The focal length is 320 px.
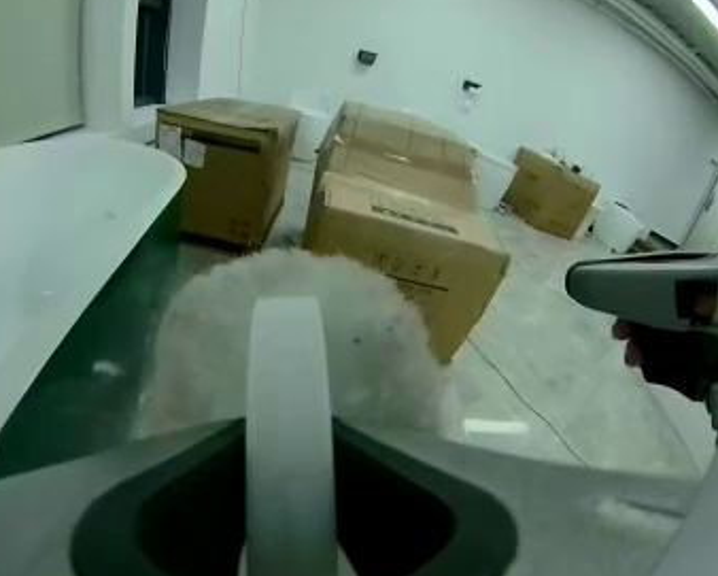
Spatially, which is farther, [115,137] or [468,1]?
[468,1]

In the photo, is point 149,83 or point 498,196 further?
point 498,196

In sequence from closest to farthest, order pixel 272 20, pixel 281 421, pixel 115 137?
pixel 281 421
pixel 115 137
pixel 272 20

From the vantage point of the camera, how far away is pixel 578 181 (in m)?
2.804

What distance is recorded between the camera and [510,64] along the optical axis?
2760mm

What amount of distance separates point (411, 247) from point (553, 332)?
1.134m

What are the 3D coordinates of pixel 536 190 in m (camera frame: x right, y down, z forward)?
(1.753, -0.912, 2.998)

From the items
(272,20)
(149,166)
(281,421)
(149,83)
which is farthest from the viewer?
(272,20)

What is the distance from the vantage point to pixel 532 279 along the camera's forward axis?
1.974 meters

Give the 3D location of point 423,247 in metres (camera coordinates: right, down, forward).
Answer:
(0.167, -0.102, 0.836)

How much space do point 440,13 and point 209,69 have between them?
2.278 m

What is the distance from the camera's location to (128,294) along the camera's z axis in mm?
307

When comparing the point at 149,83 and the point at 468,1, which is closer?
the point at 149,83

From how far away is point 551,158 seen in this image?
9.906ft

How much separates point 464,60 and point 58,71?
128.54 inches

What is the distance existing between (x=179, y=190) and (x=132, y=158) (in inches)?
11.27

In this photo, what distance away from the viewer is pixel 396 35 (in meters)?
2.554

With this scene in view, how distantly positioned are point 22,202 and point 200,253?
69.6cm

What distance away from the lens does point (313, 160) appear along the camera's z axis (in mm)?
2679

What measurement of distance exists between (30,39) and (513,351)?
2.066 meters

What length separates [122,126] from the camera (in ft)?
3.044

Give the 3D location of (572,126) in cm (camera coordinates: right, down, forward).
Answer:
(241.8, -169.0, 313.5)

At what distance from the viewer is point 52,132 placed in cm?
73.8
